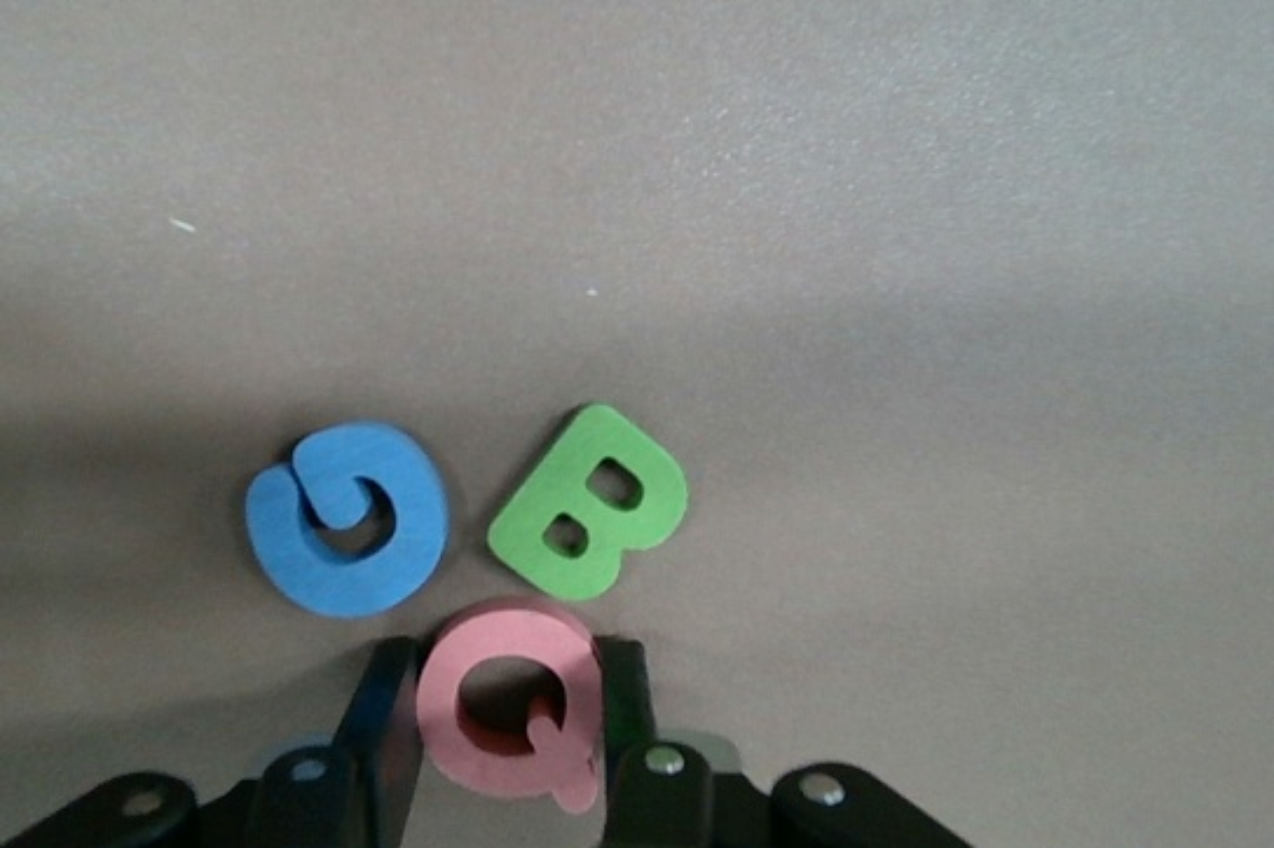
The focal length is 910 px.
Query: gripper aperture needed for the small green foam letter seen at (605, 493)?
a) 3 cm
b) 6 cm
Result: a
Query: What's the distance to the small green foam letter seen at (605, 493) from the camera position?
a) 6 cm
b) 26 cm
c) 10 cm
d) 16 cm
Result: d
